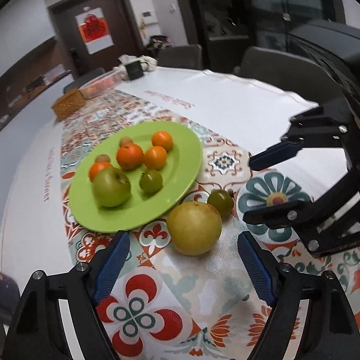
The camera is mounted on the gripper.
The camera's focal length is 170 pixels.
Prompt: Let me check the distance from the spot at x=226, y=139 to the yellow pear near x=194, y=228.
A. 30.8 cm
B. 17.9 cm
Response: B

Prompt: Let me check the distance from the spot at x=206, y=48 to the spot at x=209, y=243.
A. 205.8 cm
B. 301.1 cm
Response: A

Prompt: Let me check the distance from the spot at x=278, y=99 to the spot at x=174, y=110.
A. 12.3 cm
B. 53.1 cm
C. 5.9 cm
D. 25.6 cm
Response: D

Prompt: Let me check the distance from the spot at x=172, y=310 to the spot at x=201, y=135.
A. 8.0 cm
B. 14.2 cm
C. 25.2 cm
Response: C

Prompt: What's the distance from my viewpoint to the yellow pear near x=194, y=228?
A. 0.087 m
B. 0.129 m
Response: B

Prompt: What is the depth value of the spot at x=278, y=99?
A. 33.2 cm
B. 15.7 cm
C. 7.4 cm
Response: A

